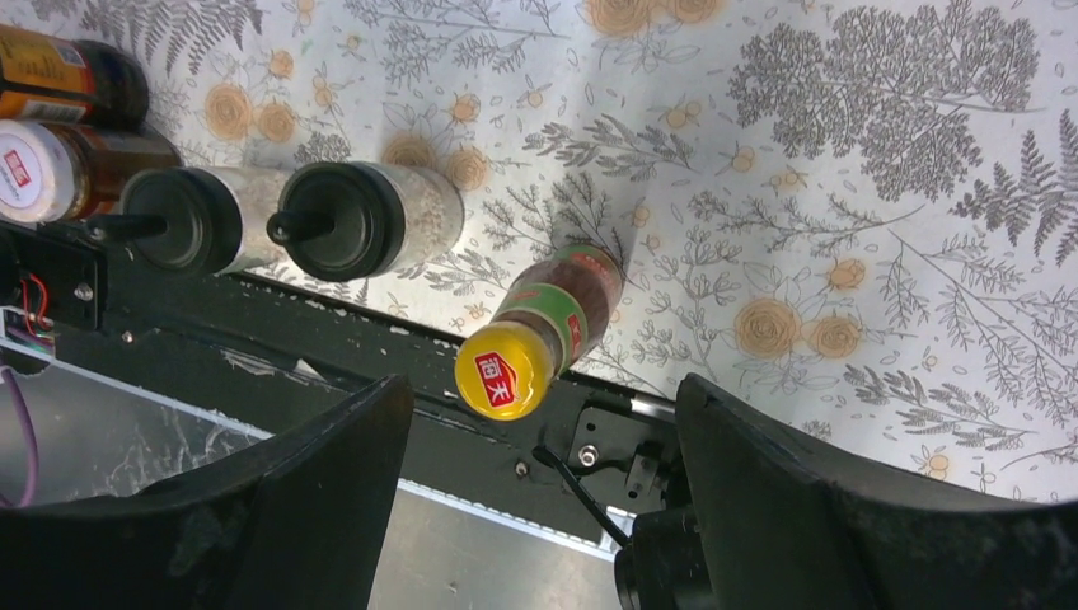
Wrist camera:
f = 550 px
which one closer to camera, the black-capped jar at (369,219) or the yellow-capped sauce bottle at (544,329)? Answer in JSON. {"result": "yellow-capped sauce bottle"}
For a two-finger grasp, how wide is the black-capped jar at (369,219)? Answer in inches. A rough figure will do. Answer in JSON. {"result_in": 2}
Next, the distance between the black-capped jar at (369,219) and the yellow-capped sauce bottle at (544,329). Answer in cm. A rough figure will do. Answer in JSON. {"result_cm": 12}
